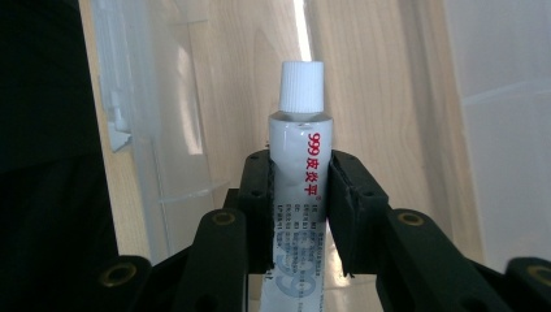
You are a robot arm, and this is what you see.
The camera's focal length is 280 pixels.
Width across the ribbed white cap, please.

0.5 inches

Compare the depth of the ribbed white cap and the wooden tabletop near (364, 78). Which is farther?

the wooden tabletop

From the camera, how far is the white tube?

3.5 inches

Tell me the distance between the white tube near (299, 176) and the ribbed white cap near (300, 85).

1.1 inches

